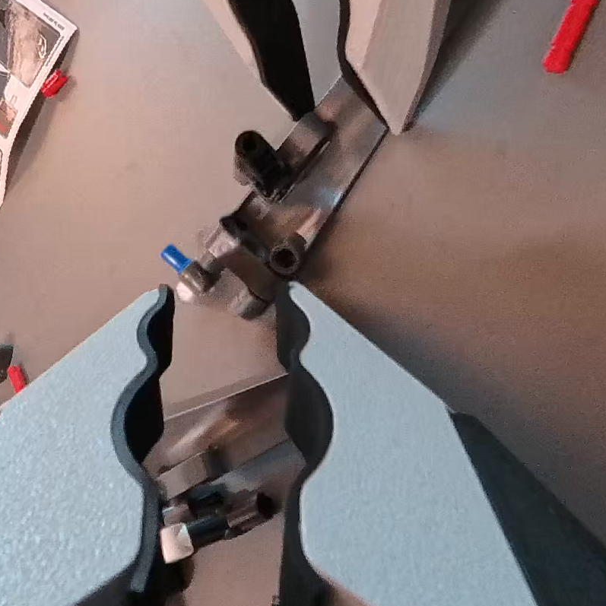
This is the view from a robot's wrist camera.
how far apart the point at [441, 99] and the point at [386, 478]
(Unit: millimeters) About 96 mm
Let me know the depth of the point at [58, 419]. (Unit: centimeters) About 8.7 cm
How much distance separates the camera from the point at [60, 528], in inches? About 2.7 in
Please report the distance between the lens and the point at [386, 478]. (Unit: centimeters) About 8.3 cm
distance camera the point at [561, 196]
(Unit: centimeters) About 13.1 cm
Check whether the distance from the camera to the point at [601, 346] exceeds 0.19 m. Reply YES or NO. NO
